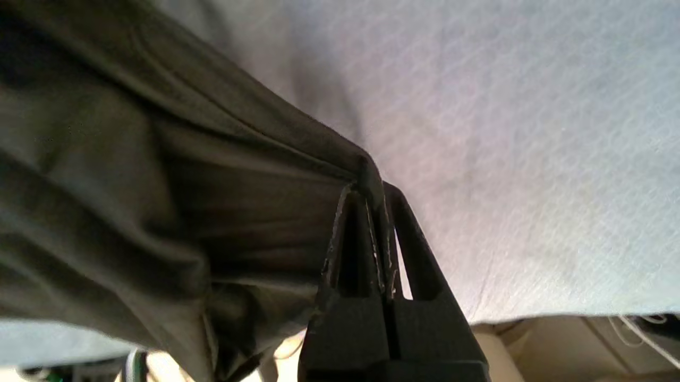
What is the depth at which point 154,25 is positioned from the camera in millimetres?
113

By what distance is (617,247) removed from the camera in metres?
0.208

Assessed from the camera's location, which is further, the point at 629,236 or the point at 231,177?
the point at 629,236

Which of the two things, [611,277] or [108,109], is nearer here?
[108,109]

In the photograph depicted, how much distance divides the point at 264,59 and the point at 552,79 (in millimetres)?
122

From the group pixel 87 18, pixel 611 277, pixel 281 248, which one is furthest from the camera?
pixel 611 277

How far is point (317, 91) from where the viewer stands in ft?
0.459

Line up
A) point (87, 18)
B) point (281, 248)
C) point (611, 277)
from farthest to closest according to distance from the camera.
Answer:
point (611, 277) > point (281, 248) > point (87, 18)

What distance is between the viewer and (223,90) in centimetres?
12.4

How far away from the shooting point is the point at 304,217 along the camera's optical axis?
15.3 cm

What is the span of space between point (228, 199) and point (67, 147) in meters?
0.059

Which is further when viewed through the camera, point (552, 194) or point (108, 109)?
point (552, 194)

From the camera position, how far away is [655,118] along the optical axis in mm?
162

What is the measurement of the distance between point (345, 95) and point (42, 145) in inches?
4.41

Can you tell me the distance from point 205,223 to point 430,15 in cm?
12.6

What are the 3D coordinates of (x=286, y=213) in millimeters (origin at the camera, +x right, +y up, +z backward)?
(-24, -9, -152)

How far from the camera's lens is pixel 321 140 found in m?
0.135

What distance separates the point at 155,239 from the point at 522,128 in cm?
16.9

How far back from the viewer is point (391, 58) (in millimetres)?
137

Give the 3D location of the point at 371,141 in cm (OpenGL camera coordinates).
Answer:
(1.3, 2.2, -15.3)

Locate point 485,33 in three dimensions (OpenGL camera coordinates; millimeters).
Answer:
(57, 63, -135)

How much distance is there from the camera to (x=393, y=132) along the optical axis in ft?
0.498
